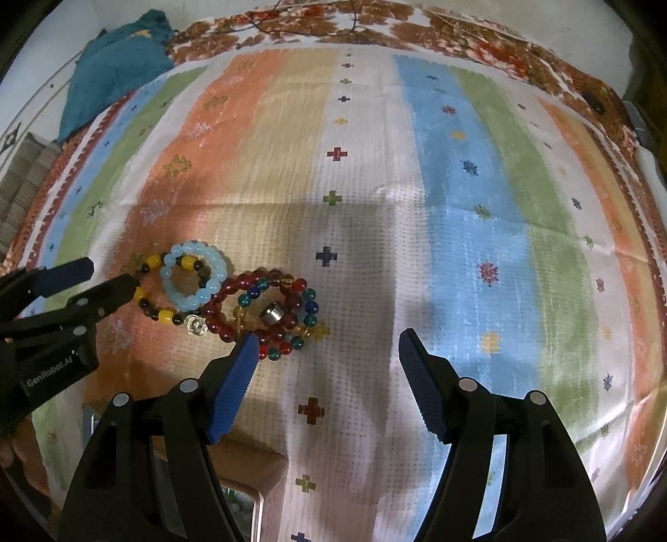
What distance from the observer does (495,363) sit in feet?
0.53

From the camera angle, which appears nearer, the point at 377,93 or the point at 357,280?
the point at 357,280

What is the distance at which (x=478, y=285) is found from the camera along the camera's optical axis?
186 millimetres

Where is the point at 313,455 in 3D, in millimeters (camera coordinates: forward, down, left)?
(144, 126, 14)

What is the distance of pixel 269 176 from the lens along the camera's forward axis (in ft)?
0.77

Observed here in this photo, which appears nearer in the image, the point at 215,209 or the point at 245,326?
the point at 245,326

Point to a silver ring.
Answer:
(273,315)

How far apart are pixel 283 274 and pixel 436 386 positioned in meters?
0.14

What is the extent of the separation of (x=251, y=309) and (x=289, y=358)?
47 millimetres

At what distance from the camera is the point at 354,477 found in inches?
5.22

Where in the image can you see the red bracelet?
(221, 302)

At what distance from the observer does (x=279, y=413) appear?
158 millimetres

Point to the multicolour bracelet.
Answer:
(309, 309)

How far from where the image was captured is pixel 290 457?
0.475 feet

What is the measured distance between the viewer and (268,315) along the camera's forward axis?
0.582 ft

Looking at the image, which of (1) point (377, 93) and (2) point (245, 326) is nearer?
(2) point (245, 326)

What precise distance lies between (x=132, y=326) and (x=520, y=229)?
0.38 meters

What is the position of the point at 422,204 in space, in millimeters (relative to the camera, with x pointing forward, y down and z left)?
(213, -61, -80)

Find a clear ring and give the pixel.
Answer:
(196, 326)

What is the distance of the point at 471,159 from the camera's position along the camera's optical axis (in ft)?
0.78

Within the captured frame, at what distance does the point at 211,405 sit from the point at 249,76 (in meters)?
0.46
